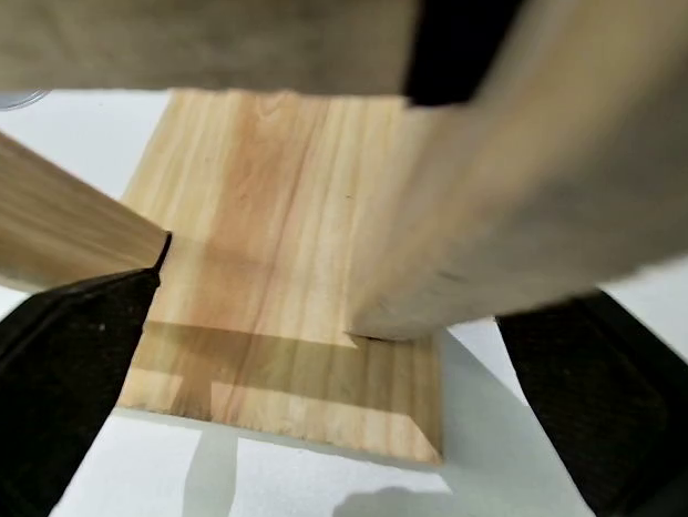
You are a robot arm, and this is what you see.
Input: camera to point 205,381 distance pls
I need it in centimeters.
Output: Looks like 13.1 cm.
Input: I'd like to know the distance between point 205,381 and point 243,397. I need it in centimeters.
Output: Close to 1.7 cm.
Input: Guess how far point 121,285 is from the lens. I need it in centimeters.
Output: Depth: 8.0 cm.
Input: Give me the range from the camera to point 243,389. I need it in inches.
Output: I'd estimate 5.1 in.
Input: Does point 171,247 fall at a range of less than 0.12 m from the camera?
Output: no
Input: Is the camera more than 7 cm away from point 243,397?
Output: yes
